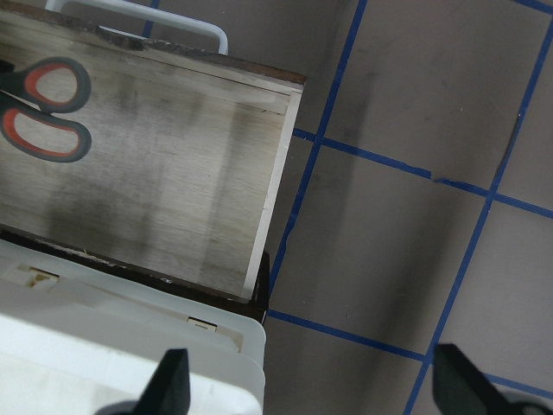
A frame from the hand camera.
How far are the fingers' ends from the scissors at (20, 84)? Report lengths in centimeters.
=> 39.8 cm.
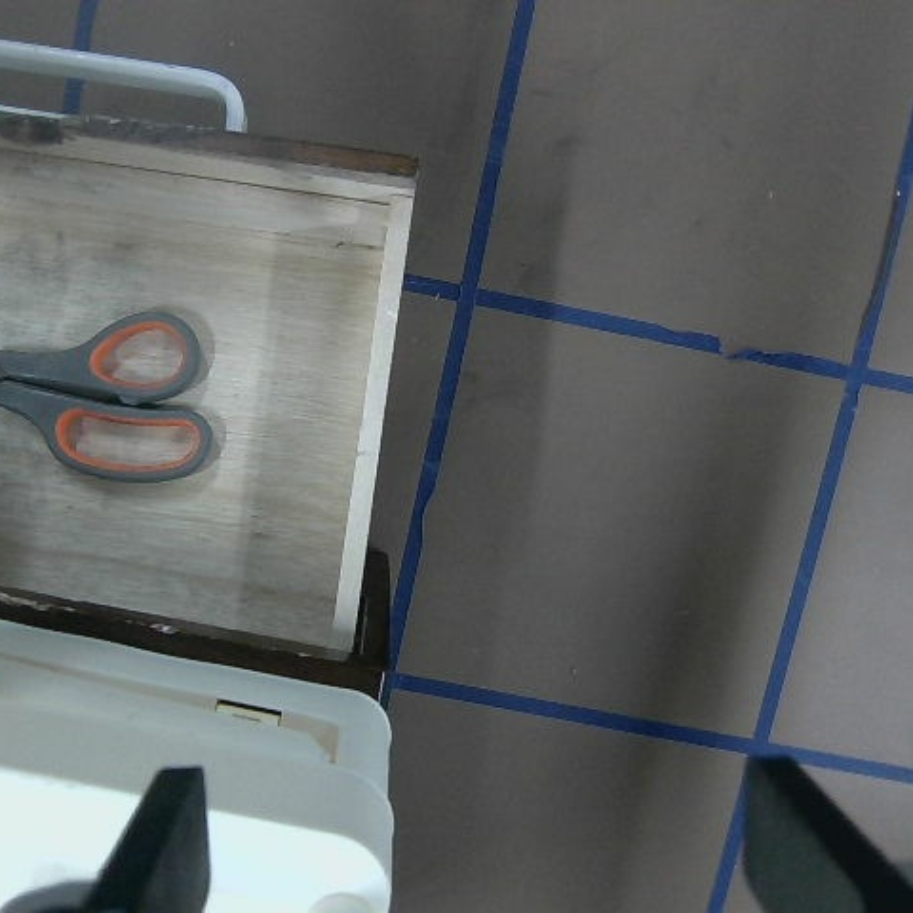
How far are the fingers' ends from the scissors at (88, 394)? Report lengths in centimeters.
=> 30.7 cm.
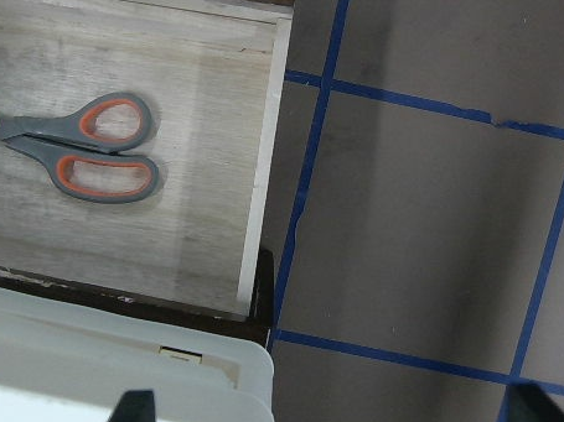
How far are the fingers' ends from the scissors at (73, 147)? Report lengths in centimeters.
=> 30.6 cm.
